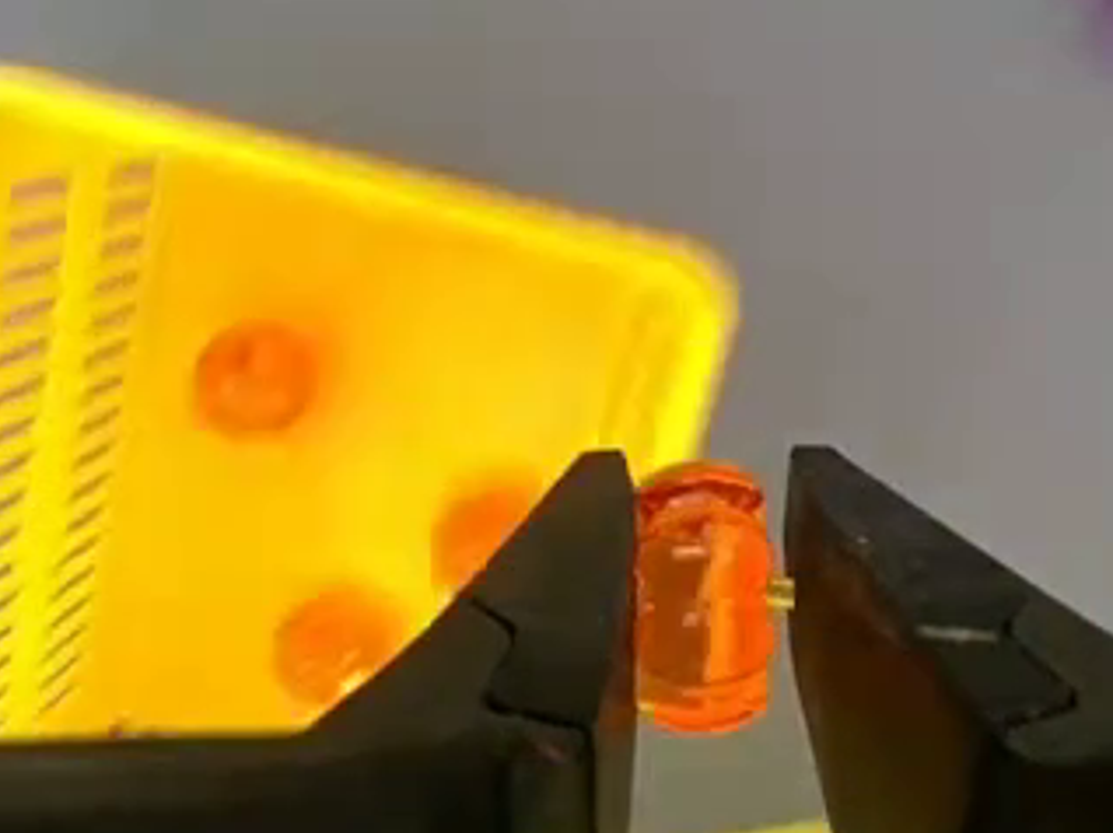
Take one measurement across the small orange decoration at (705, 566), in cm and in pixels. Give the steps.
Physical size ≈ 2.2 cm
Opposite edges: (705, 463), (705, 729)
Apparent size = 729 - 463 = 266 px
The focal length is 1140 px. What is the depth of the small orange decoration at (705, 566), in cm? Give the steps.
Depth = focal length × physical size / apparent size = 1140 × 2.2 / 266 = 9.4 cm
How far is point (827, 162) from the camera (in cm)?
21.1
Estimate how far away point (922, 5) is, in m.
0.203
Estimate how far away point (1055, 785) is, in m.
0.054
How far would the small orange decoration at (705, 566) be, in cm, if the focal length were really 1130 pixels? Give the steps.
Depth = focal length × physical size / apparent size = 1130 × 2.2 / 266 = 9.3 cm
